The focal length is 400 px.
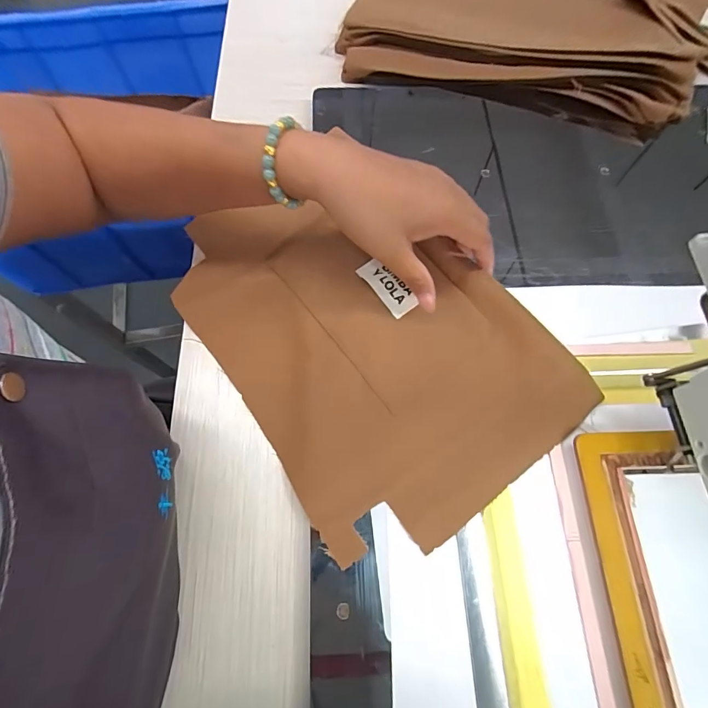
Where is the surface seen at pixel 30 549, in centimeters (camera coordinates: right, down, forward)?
(-11.6, 7.0, 14.2)

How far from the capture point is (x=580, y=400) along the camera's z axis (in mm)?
296

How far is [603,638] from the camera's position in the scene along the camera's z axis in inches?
9.69

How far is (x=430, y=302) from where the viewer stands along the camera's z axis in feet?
1.02

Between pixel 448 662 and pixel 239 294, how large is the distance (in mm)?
323

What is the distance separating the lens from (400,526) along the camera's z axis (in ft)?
0.90

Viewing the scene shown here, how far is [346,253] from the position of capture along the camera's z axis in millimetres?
349

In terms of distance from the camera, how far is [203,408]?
318 millimetres

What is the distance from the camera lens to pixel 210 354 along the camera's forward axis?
13.09 inches

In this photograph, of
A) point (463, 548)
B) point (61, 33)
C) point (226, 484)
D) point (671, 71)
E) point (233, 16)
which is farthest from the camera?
point (61, 33)

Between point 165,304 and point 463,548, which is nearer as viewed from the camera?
point 463,548

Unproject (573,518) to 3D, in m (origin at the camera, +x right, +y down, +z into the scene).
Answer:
(0.154, 0.115, 0.277)

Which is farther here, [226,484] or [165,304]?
[165,304]

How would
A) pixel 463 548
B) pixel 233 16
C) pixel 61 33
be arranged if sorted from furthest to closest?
pixel 61 33
pixel 233 16
pixel 463 548

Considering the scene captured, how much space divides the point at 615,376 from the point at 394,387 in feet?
0.58

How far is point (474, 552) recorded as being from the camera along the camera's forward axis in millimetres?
270

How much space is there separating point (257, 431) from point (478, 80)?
1.420ft

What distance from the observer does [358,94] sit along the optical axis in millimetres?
435

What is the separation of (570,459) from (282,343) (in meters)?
0.24

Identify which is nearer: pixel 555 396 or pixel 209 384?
pixel 555 396

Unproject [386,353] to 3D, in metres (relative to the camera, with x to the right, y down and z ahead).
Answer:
(0.026, 0.000, 0.314)

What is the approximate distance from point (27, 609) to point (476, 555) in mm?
243

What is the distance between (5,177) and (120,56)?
1.846 feet
